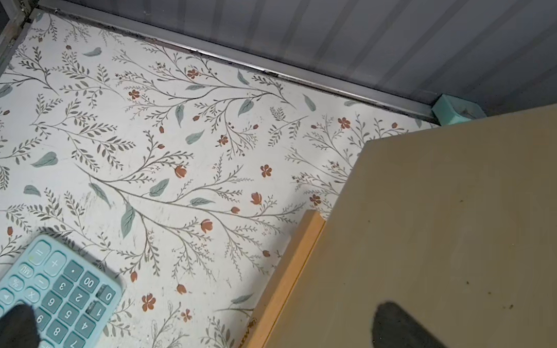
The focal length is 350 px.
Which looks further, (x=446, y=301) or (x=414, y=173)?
(x=414, y=173)

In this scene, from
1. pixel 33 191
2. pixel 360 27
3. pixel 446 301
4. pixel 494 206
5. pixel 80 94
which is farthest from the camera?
pixel 360 27

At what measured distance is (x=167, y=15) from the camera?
0.492 metres

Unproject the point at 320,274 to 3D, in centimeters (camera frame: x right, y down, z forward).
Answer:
(3.8, 9.4, 39.1)

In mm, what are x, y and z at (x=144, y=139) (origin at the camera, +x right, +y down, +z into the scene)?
(-182, -43, 443)

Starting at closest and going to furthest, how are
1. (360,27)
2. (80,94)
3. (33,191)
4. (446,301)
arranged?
(446,301) < (33,191) < (80,94) < (360,27)

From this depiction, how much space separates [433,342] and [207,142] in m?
0.407

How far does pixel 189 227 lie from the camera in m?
0.430

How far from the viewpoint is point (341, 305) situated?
34.7cm

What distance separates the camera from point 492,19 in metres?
0.458

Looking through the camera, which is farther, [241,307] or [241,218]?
[241,218]

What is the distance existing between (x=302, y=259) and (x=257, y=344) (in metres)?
0.095

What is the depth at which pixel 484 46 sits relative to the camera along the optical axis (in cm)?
49.6

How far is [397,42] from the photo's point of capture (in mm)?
503

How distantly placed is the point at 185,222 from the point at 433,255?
0.855ft

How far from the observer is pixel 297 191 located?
48.9cm

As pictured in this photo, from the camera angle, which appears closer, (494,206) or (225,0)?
(494,206)

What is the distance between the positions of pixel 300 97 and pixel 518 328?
1.186 feet

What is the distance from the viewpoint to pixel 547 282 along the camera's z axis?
9.84 inches

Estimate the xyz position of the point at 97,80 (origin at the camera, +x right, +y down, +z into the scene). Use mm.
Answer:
(-259, -124, 445)

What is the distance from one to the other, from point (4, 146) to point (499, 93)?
69.3 cm

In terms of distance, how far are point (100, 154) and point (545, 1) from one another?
544 millimetres

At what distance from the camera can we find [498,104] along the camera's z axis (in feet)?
1.957
